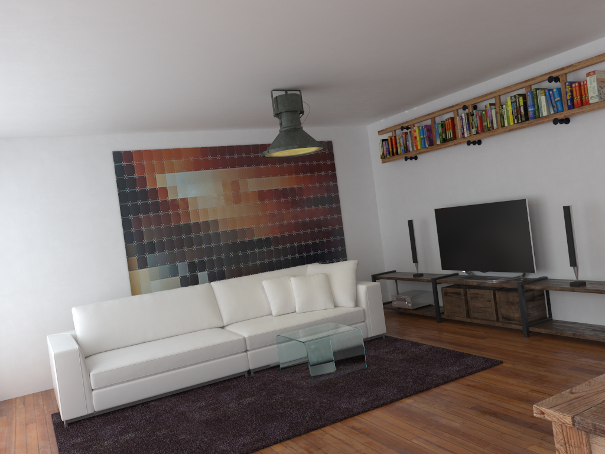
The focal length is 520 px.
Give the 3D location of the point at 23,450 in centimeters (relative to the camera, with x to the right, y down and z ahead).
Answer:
(-195, 156, 366)

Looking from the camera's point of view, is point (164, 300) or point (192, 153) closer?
point (164, 300)

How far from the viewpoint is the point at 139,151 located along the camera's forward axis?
571 cm

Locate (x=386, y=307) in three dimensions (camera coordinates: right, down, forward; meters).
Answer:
(1.08, 1.03, 6.72)

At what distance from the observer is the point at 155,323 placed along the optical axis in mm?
4850

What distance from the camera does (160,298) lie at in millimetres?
5012

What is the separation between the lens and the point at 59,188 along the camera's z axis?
17.5 ft

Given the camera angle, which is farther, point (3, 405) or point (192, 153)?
point (192, 153)

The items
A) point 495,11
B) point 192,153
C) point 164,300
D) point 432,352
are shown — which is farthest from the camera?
point 192,153

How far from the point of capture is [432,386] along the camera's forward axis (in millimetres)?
3833

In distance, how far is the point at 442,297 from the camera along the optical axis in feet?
19.1

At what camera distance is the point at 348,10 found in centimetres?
301

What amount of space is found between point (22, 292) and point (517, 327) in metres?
4.78

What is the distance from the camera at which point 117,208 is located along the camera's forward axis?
5582mm

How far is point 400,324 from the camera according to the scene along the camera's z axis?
602 cm

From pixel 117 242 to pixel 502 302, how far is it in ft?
13.1

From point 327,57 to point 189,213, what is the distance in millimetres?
2781

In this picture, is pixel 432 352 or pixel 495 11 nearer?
pixel 495 11

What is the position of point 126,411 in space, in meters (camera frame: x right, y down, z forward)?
(-1.39, 1.46, 4.14)

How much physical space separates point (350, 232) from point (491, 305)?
2.24m

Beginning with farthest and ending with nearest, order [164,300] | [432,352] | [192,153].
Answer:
[192,153] → [164,300] → [432,352]

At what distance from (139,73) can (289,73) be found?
1.15 meters

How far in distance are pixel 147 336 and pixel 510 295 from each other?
11.3 feet
